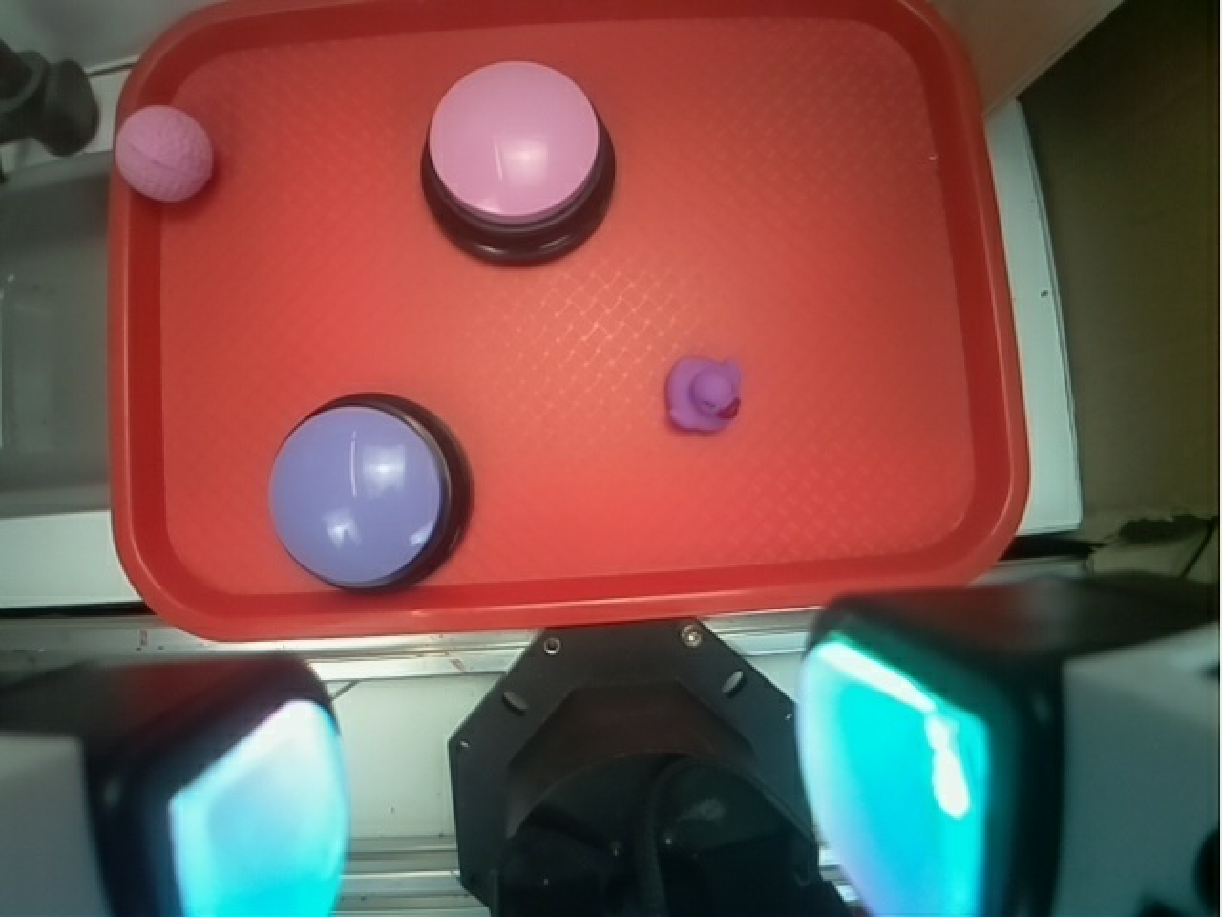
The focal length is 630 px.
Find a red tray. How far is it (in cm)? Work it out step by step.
Pixel: (896, 289)
Edges: (109, 325), (1007, 292)
Size in pixels = √((1007 − 109)² + (325 − 292)²) = 899 px
Physical size ≈ 40.7 cm
Depth = focal length × physical size ÷ size in pixels = 630 × 40.7 ÷ 899 = 28.5 cm
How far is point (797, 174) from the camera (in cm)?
29.0
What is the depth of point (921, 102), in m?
0.29
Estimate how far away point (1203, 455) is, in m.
0.23
